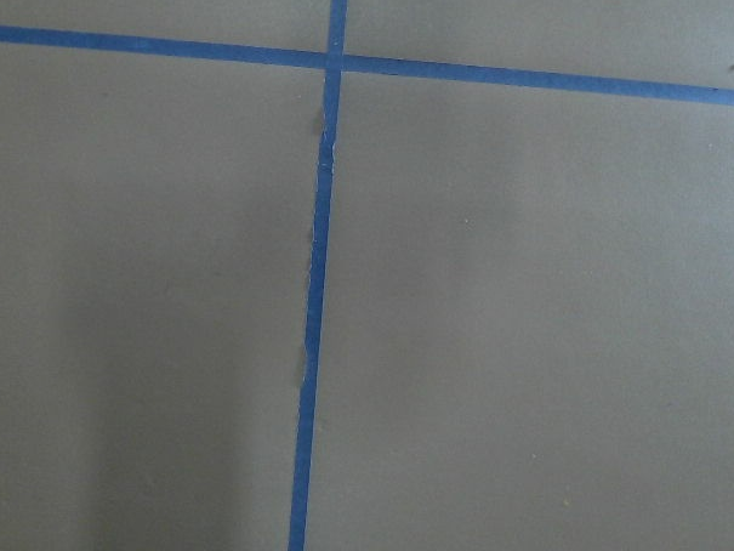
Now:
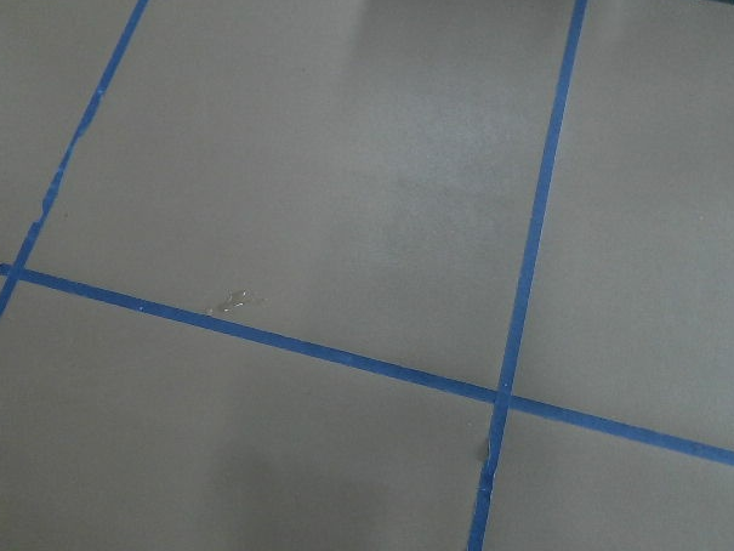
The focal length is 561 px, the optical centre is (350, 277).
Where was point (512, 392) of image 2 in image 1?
[344, 51]
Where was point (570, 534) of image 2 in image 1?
[422, 194]
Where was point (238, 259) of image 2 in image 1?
out of view
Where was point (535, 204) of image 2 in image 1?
out of view
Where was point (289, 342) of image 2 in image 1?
[68, 37]
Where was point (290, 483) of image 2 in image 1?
[105, 197]
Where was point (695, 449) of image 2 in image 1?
[552, 81]
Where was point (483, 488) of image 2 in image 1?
[323, 163]
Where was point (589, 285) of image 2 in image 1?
out of view
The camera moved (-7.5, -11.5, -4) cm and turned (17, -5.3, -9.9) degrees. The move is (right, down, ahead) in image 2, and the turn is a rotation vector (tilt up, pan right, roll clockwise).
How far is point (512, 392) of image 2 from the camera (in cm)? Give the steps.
Match in image 1: (344, 51)
Lens distortion: small
Without the rotation = (344, 51) rotated by (-17, 5.3, 9.9) degrees = (417, 234)
Disparity in y = 234 - 392 = -158 px
Pixels from centre = 234 - 277 = -43 px
Depth = (focal length × move down - pixels from centre × move ahead) / disparity = (561 × (-11.5) - (-43) × (-4)) / (-158) = (-6451.5 - 172) / (-158) = -6623.5 / (-158) = 41.9 cm
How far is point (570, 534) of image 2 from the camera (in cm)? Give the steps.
Match in image 1: (422, 194)
Lens distortion: small
Without the rotation = (422, 194) rotated by (-17, 5.3, 9.9) degrees = (475, 380)
Disparity in y = 380 - 534 = -154 px
Pixels from centre = 380 - 277 = 103 px
Depth = (focal length × move down - pixels from centre × move ahead) / disparity = (561 × (-11.5) - 103 × (-4)) / (-154) = (-6451.5 - (-412)) / (-154) = -6039.5 / (-154) = 39.2 cm
